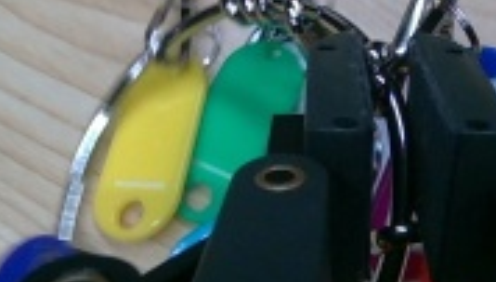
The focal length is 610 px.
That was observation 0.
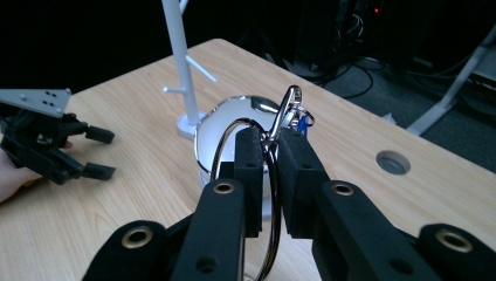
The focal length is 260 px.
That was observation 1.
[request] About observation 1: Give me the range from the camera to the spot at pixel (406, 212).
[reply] 33.3 cm
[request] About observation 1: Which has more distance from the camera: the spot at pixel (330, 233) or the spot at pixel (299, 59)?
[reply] the spot at pixel (299, 59)
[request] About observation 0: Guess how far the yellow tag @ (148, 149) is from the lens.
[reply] 15.1 cm
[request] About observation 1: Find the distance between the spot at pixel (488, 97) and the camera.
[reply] 156.5 cm
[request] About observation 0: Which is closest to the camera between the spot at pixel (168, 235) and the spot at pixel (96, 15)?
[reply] the spot at pixel (168, 235)
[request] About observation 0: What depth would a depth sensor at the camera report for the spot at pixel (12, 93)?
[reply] 16.6 cm
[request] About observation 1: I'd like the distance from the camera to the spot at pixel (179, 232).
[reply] 6.6 cm
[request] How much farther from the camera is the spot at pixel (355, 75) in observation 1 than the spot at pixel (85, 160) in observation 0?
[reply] 158.0 cm
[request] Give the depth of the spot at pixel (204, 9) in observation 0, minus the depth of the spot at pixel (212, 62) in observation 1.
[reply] -45.3 cm
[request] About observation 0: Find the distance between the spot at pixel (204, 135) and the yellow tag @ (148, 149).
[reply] 1.6 cm
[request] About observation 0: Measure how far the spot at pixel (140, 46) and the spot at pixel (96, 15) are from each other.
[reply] 1.7 cm
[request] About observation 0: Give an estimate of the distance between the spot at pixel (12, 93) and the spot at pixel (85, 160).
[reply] 2.9 cm
